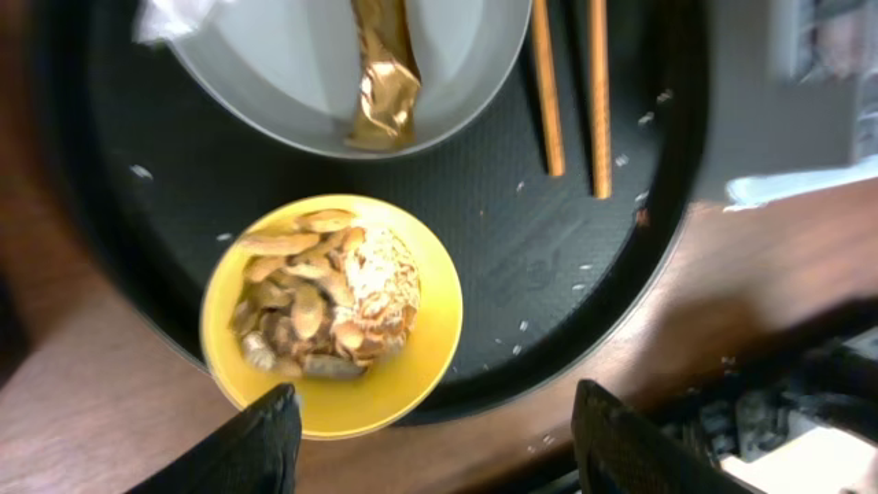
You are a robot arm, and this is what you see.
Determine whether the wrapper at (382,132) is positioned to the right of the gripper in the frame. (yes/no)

no

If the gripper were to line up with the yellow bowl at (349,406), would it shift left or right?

left

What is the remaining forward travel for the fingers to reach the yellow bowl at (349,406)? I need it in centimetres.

roughly 10.4 cm

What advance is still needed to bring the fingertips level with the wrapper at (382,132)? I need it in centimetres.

roughly 15.8 cm

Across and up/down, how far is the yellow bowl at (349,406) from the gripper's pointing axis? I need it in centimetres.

left 4.8 cm; down 10.7 cm

